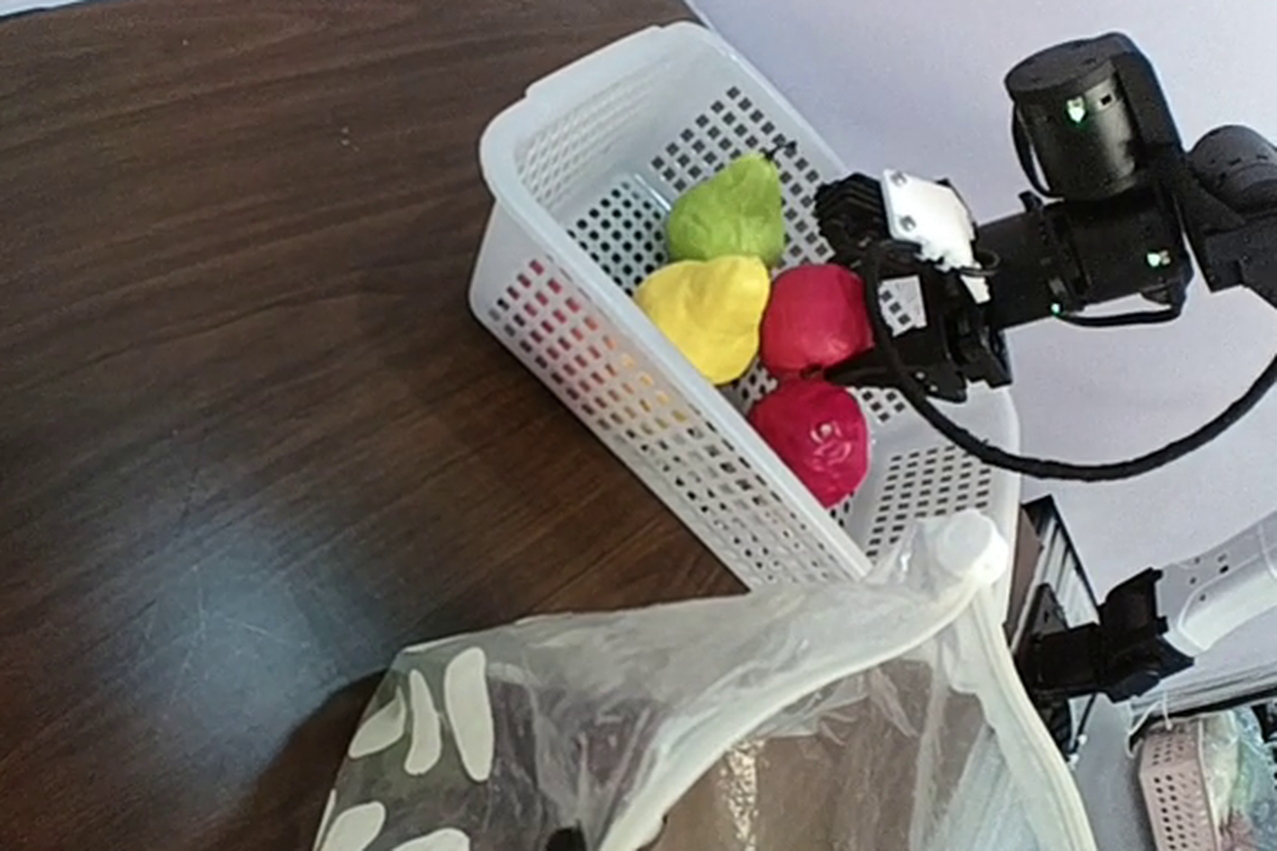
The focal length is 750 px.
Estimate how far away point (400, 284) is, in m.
0.345
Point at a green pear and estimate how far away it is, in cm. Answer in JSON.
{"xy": [733, 213], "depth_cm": 40.3}
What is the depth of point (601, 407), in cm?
34.4
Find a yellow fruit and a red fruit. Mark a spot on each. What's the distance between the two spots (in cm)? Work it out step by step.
Yellow fruit: pixel (708, 304), depth ≈ 35.7 cm
Red fruit: pixel (809, 421), depth ≈ 37.4 cm
Gap in the image plane ≈ 7.8 cm
Depth gap = 37.4 - 35.7 = 1.7 cm
Distance = sqrt(gap in the image plane^2 + depth gap^2) = sqrt(7.8^2 + 1.7^2) = 8.0 cm
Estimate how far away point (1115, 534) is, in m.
0.679
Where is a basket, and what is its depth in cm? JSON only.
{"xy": [554, 264], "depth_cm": 28.3}
